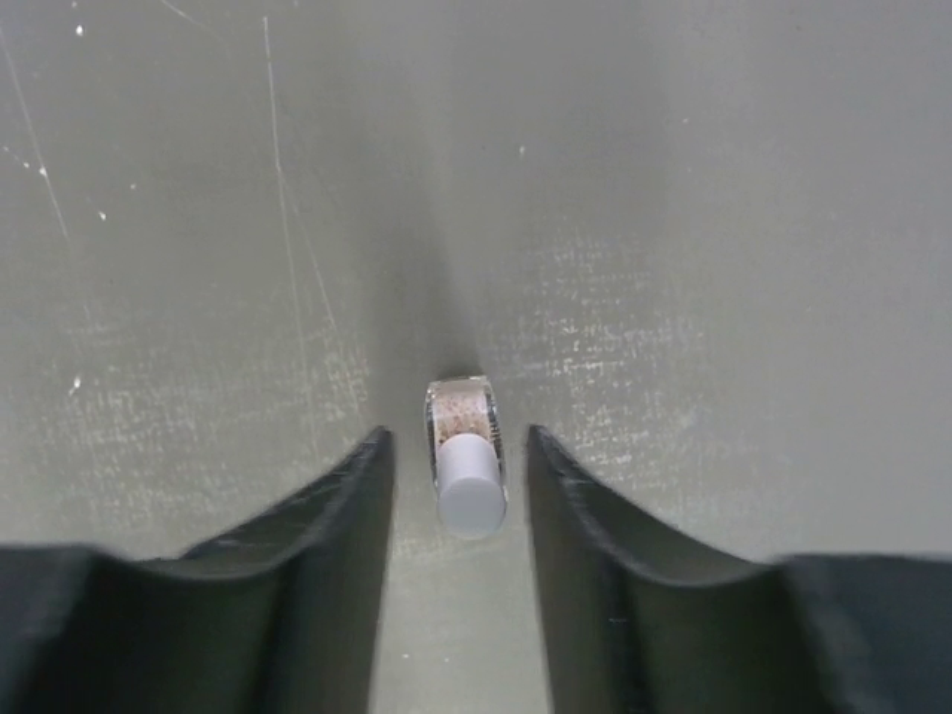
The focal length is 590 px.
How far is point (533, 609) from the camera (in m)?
0.208
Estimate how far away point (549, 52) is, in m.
0.180
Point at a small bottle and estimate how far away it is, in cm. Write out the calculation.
Location: (461, 417)
Opposite edges: (432, 463), (501, 453)
Size in the image = sqrt((501 - 432)^2 + (463 - 453)^2) = 70 px
True size ≈ 1.8 cm
Depth = focal length * true size / size in the image = 590 * 1.8 / 70 = 15.2 cm
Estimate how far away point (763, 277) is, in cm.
19.4
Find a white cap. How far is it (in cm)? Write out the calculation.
Location: (470, 497)
Opposite edges: (467, 433), (473, 537)
Size in the image = sqrt((473 - 467)^2 + (537 - 433)^2) = 104 px
True size ≈ 2.7 cm
Depth = focal length * true size / size in the image = 590 * 2.7 / 104 = 15.3 cm
